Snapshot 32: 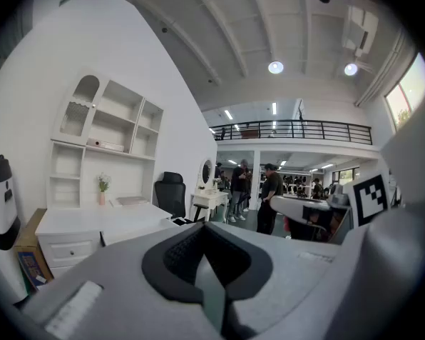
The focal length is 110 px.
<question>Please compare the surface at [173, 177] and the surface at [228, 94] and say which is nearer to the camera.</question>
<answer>The surface at [173, 177]</answer>
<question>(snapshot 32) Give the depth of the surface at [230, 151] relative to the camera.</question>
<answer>4.75 m</answer>
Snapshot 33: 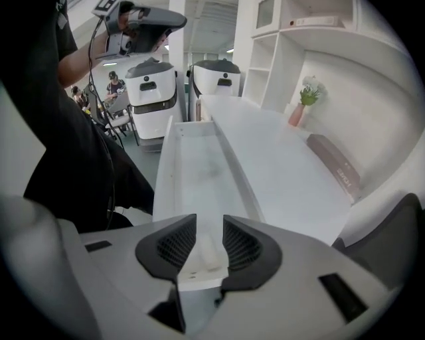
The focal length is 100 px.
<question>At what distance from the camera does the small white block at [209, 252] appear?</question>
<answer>0.20 m</answer>
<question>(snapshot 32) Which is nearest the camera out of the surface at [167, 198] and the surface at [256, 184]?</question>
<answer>The surface at [167, 198]</answer>
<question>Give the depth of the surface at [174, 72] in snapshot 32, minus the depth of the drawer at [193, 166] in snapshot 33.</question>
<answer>1.04 m</answer>
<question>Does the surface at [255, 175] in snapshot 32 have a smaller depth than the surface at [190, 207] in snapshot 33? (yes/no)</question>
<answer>No</answer>
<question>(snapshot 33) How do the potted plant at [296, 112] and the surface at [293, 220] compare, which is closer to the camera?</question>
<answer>The surface at [293, 220]</answer>
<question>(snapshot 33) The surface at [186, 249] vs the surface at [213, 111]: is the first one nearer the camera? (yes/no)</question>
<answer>Yes</answer>
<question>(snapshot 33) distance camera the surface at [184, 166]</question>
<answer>0.36 m</answer>
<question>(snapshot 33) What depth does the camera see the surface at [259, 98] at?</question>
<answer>0.76 m</answer>
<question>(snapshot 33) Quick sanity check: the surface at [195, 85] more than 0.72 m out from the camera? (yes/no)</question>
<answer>Yes</answer>
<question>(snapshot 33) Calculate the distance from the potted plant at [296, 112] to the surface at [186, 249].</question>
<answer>0.71 m</answer>
